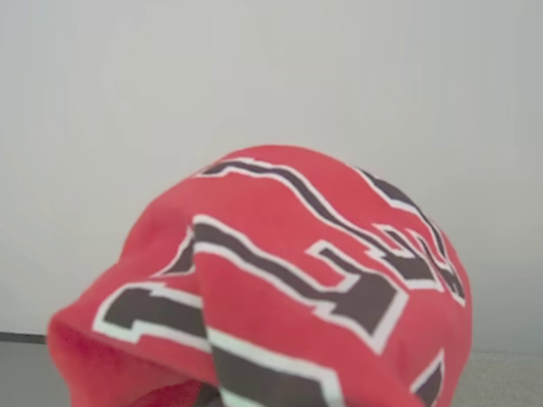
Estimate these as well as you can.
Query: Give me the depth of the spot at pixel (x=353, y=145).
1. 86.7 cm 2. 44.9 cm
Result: 2. 44.9 cm
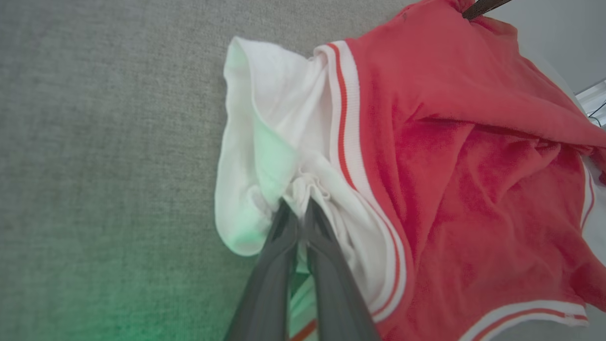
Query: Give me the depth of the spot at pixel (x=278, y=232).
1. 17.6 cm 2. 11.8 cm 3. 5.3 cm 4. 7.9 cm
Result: 4. 7.9 cm
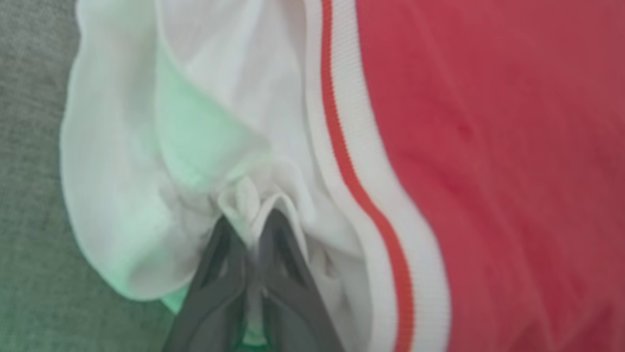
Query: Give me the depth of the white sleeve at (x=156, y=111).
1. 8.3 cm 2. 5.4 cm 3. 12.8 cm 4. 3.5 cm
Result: 1. 8.3 cm
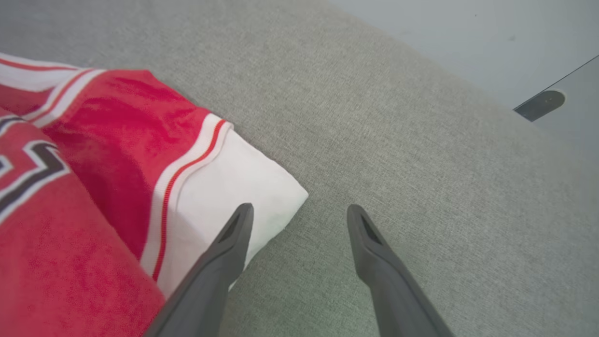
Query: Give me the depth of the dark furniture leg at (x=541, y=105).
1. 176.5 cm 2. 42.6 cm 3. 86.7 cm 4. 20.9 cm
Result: 2. 42.6 cm
